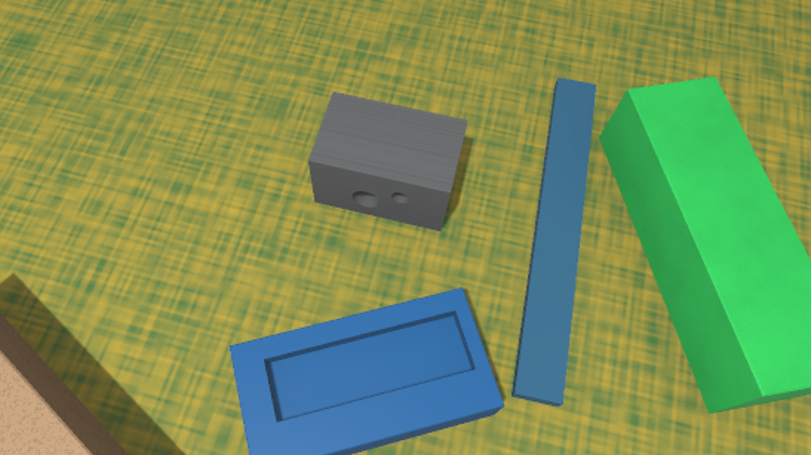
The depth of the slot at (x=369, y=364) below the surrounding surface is 0.8 cm.
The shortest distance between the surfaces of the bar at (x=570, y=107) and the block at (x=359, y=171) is 4.9 cm.
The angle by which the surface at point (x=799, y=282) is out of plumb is 90°.
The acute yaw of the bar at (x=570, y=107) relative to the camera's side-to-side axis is 78°.
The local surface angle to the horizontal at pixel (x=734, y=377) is 90°.
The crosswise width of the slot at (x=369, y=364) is 3.0 cm.
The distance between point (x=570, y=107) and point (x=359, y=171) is 14.6 cm.
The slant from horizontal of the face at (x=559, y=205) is 0°.
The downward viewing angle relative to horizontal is 62°.
